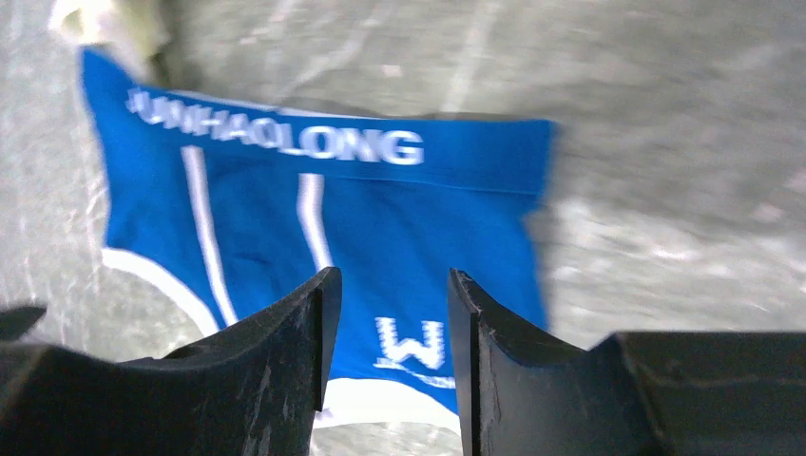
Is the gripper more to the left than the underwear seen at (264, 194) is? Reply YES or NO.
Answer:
NO.
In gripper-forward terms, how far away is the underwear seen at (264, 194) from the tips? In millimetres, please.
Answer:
89 millimetres.
